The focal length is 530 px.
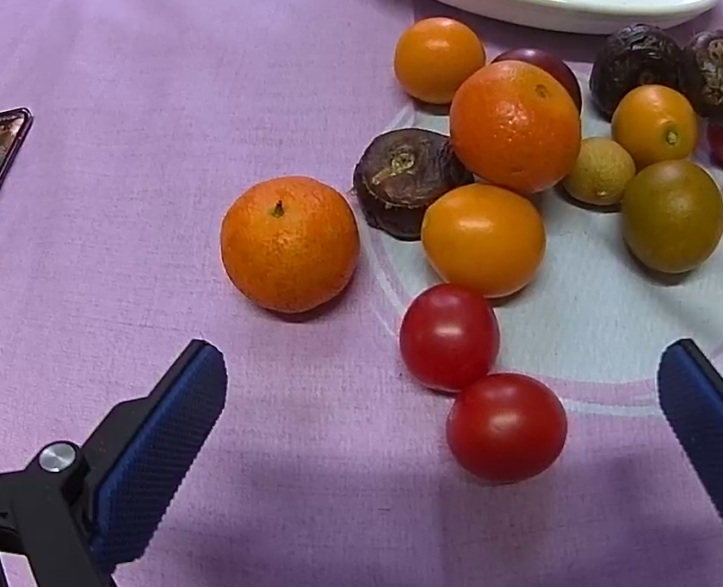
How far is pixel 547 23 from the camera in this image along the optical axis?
0.212m

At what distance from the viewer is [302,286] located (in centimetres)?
15.4

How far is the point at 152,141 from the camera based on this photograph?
0.219m

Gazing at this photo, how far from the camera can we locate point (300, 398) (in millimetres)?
160

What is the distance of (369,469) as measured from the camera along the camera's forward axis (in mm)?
148

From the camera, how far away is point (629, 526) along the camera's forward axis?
128 millimetres

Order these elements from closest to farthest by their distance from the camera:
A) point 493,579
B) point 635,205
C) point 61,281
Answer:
1. point 493,579
2. point 635,205
3. point 61,281

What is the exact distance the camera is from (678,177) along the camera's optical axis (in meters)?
0.146

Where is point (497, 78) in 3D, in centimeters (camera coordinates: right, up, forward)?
(4.0, 6.4, 14.5)

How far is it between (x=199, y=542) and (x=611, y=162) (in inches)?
7.26

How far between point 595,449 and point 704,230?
0.079 m

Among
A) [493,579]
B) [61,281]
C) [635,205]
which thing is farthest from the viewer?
[61,281]

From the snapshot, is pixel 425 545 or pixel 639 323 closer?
pixel 425 545

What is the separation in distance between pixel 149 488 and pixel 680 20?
0.287m

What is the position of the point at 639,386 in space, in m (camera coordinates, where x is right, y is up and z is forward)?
(0.085, -0.032, 0.148)

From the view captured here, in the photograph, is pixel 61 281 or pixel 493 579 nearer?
pixel 493 579

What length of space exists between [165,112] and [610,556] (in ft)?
0.816

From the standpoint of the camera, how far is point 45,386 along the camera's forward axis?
16.7 cm

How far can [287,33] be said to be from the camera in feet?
0.821

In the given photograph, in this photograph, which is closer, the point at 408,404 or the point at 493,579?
the point at 493,579

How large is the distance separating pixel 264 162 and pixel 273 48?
3.10 inches

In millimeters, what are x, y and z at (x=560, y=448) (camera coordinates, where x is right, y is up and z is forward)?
(51, -43, 131)

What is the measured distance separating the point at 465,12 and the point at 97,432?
0.257 meters
